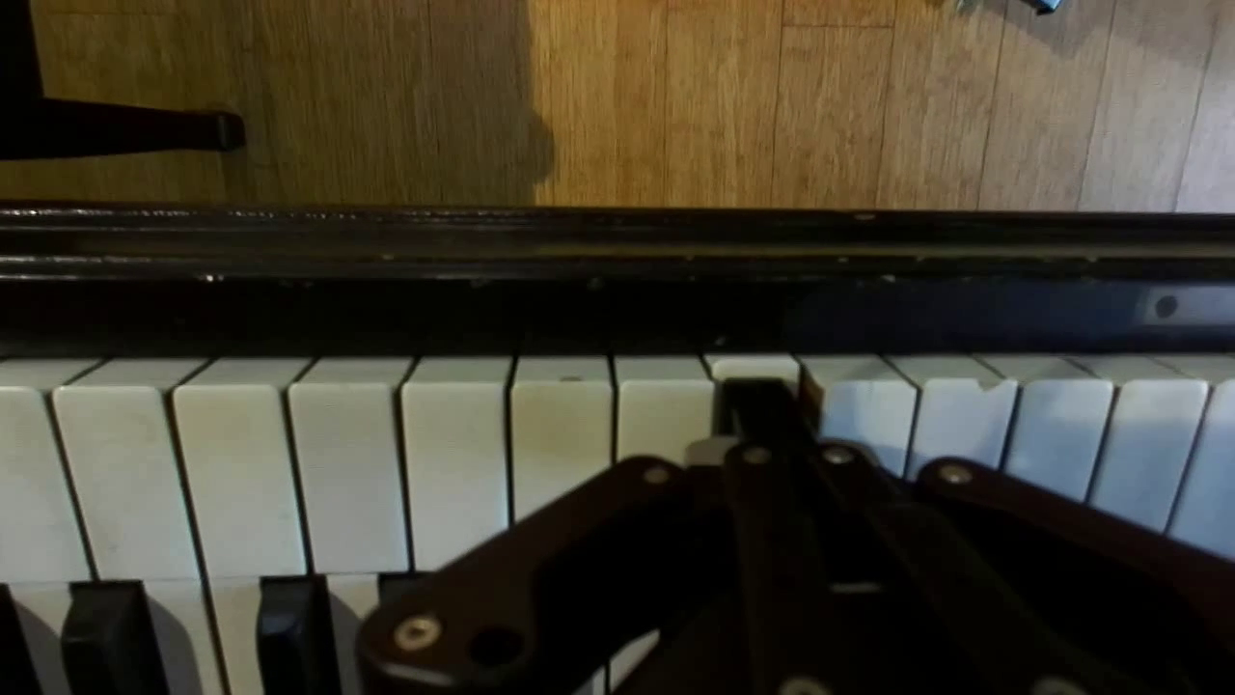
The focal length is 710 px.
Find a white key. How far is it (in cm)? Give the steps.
Pixel: (456, 384)
Endpoints: (406, 463), (506, 463)
Size in pixels = 506 − 406 = 100 px
Real size ≈ 2.2 cm
Depth = focal length × real size / size in pixels = 710 × 2.2 / 100 = 15.6 cm
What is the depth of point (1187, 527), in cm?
17.8
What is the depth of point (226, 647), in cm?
17.0
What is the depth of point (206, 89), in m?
0.813
